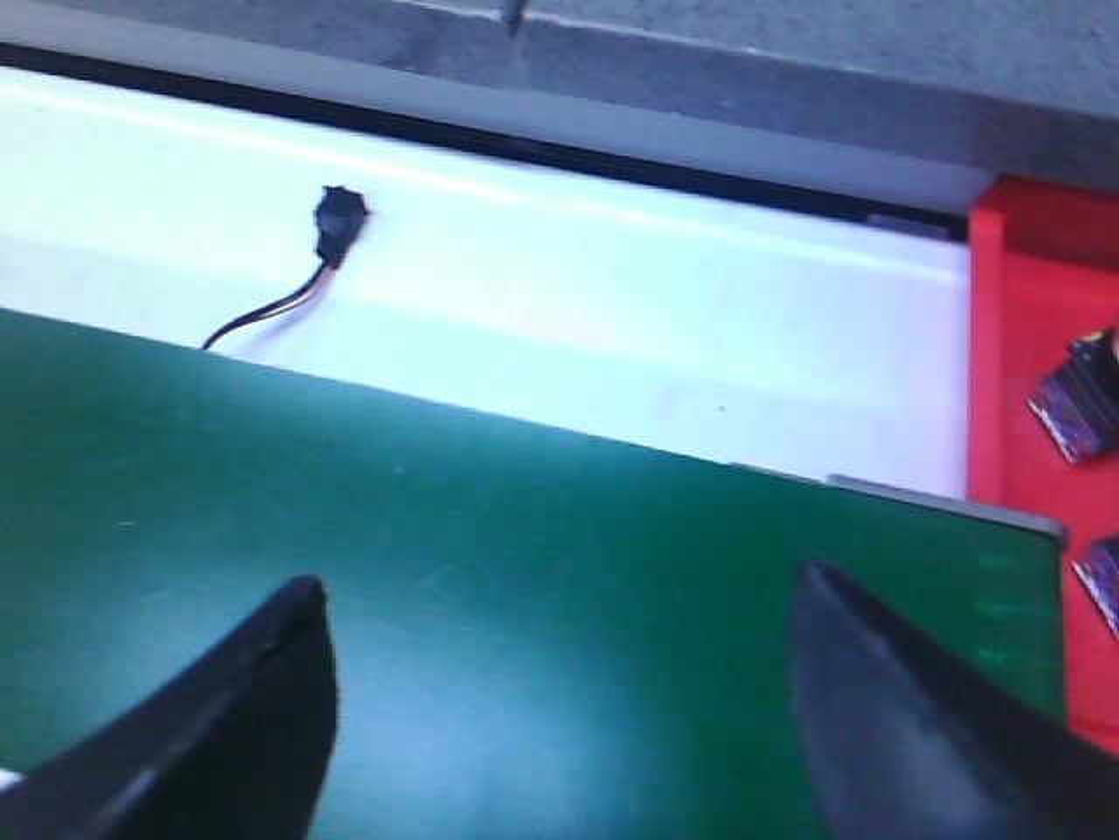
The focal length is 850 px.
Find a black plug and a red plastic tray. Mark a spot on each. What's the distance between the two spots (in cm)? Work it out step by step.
Black plug: pixel (340, 214), depth ~ 40.5 cm
Red plastic tray: pixel (1042, 237), depth ~ 38.9 cm
Gap across the image ~ 32.1 cm
Depth gap = 40.5 - 38.9 = 1.6 cm
Straight-line distance = sqrt(gap across the image**2 + depth gap**2) = sqrt(32.1**2 + 1.6**2) = 32.1 cm
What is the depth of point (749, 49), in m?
0.341
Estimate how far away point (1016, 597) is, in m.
0.264
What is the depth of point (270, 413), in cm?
29.8
